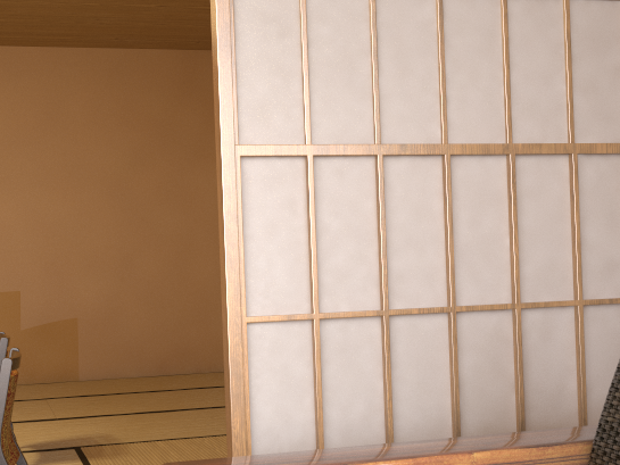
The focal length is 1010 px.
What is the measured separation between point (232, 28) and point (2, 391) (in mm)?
1725

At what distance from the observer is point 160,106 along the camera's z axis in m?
7.71

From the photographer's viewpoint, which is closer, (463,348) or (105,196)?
(463,348)

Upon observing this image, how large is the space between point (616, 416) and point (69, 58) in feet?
21.9

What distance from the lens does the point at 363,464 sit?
1.35m

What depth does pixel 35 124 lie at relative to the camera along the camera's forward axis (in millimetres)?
7407

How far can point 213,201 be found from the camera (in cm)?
781

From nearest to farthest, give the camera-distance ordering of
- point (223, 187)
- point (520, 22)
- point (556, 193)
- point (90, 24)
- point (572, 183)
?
point (223, 187), point (572, 183), point (556, 193), point (520, 22), point (90, 24)

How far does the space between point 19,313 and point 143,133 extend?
5.39 feet

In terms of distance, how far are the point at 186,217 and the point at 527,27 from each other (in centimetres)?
474

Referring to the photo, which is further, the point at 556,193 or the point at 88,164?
the point at 88,164

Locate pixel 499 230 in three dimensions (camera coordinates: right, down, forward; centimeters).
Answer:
(51, -1, 277)

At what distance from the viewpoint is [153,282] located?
7.63 m

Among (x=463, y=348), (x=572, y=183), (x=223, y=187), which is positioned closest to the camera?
(x=223, y=187)

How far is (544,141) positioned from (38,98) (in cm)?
495

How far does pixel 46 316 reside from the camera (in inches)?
290

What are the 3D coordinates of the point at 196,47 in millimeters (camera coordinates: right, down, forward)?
(-872, -1415, 7721)

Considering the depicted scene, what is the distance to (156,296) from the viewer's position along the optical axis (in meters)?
7.64

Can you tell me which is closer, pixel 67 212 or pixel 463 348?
pixel 463 348

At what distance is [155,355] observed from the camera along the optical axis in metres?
7.61

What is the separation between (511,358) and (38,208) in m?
5.39

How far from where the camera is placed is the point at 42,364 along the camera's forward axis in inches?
289

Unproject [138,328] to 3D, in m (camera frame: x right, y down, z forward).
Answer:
(-1.31, 0.73, 7.58)
